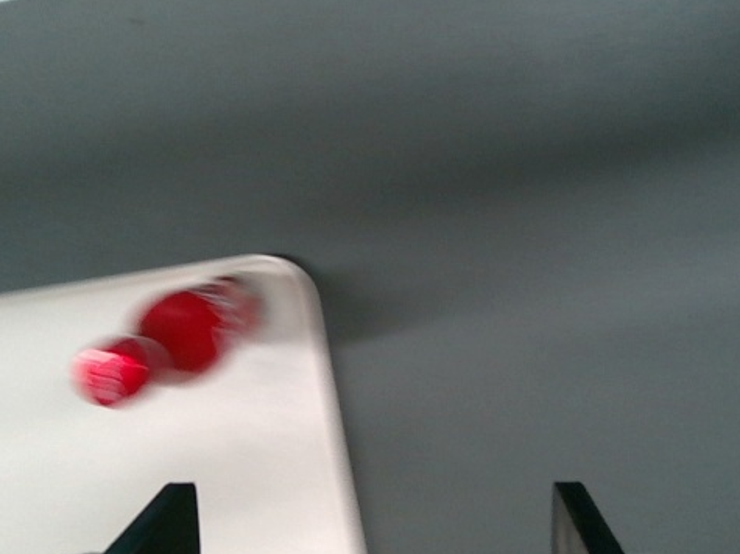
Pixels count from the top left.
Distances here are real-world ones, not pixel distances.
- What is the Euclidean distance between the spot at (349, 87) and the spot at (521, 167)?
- Approx. 12.8 cm
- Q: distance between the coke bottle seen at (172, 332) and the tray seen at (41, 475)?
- Approx. 22.4 cm
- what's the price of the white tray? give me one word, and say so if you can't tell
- unknown
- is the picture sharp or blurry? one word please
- blurry
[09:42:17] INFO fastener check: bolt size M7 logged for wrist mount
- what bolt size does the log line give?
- it says M7
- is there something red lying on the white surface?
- yes, there's a red object on it.
